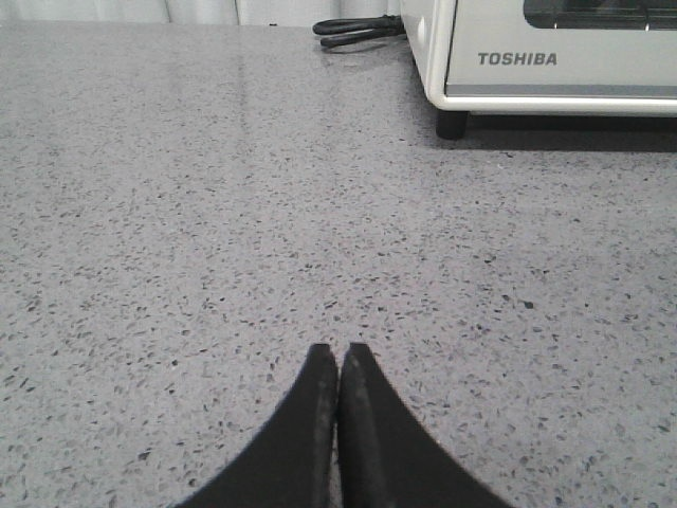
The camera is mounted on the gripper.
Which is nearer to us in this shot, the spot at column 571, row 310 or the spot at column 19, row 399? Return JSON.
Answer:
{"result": "spot at column 19, row 399"}
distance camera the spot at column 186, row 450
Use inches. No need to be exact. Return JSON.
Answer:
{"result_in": 6}
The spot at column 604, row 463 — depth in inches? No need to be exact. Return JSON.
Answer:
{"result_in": 6}
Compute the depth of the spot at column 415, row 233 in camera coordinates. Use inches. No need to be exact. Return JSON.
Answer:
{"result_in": 9}
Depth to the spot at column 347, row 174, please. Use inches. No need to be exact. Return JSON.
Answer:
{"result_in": 11}
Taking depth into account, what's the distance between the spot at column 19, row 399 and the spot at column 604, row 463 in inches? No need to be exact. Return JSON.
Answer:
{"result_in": 7}
